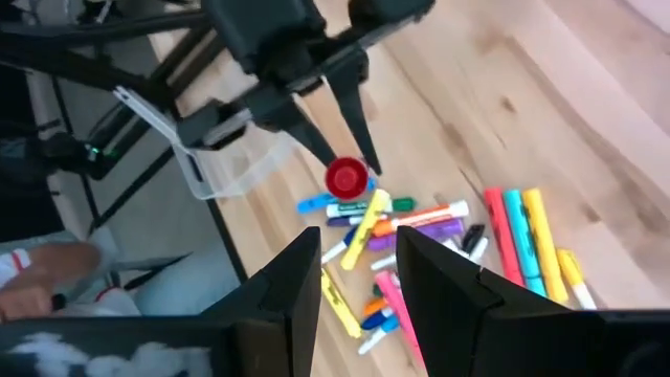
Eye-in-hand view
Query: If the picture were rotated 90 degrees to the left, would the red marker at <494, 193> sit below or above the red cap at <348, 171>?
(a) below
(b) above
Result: b
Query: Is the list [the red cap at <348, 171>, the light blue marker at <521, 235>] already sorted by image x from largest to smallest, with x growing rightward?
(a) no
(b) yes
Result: a
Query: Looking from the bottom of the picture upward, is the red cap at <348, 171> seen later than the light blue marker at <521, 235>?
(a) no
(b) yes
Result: b
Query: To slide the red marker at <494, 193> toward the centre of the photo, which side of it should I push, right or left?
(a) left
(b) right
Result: b
